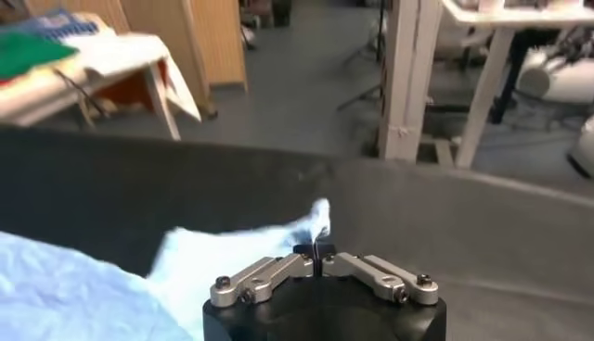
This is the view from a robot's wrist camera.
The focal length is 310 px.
distance from camera to the point at (341, 170) in centimetres? Reply in plain English.
Answer:
Looks like 39.4 cm.
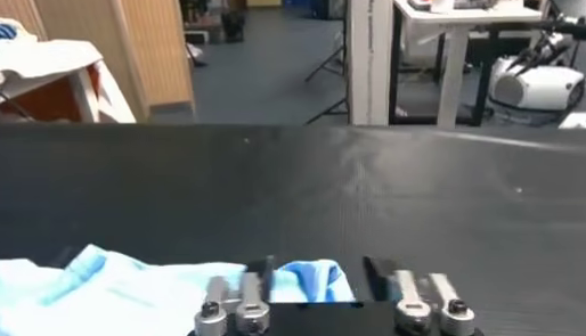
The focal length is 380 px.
distance from camera to the point at (555, 38) in centimetres? Reply in plain English.
Answer:
Looks like 164.7 cm.
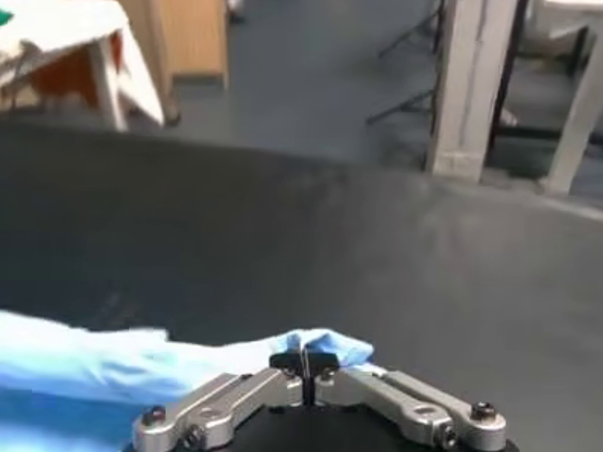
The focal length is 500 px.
distance from camera to the point at (573, 398) in centimetres? Reply in plain English.
Answer:
Looks like 30.5 cm.
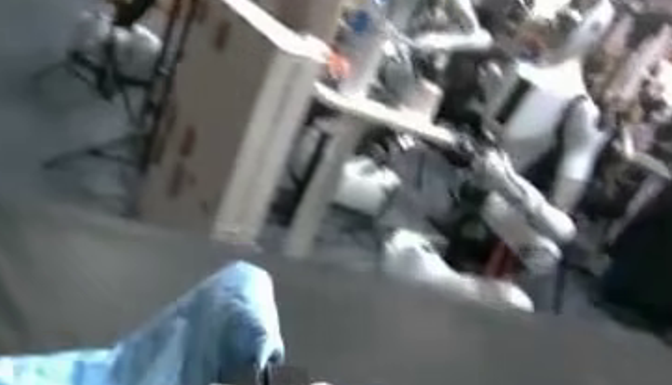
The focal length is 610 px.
distance from camera to the point at (497, 358) in centimetres? Reply in plain English.
Answer:
Looks like 62.9 cm.
